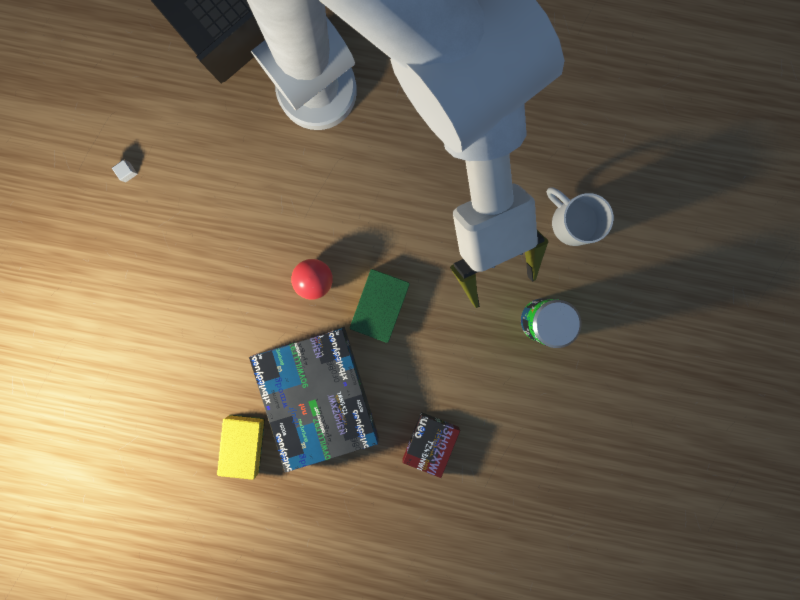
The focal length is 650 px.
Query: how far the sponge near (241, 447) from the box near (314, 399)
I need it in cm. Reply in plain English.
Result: Taking depth into account, the sponge near (241, 447) and the box near (314, 399) are 14.8 cm apart.
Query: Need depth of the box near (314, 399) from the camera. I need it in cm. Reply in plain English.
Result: In this image, the depth of the box near (314, 399) is roughly 105.2 cm.
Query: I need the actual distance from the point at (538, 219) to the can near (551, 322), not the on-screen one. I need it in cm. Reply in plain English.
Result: The real-world distance between the point at (538, 219) and the can near (551, 322) is approximately 20.0 cm.
